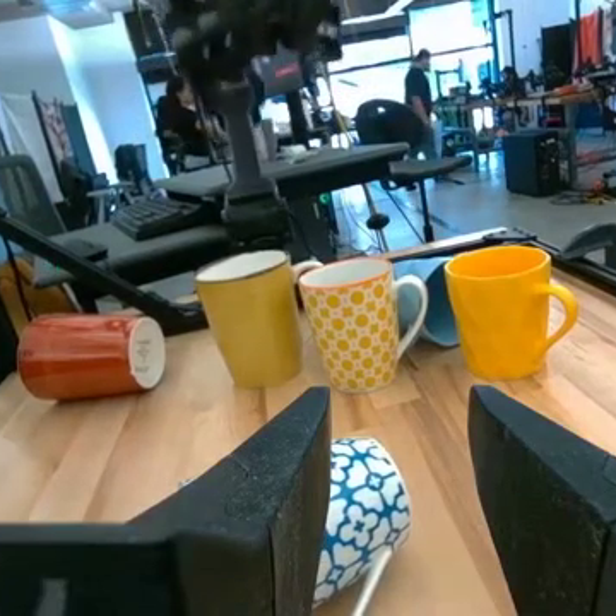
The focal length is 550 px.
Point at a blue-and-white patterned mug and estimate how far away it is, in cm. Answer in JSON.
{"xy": [367, 531], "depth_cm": 27.4}
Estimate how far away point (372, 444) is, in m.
0.308
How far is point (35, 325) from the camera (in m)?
0.585
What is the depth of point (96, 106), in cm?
495.7
